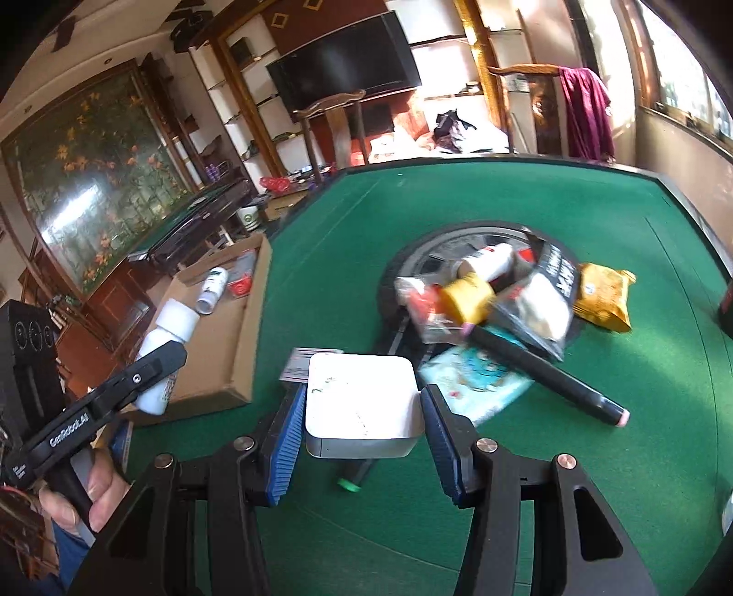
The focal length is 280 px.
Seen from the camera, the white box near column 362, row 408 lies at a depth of 11 cm.
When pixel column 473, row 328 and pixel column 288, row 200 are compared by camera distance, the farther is pixel column 288, row 200.
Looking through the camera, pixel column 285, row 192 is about 243 cm away.
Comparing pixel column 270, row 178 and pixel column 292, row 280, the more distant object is pixel column 270, row 178.
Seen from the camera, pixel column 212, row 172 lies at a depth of 269 cm.
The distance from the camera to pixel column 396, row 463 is 18 cm.
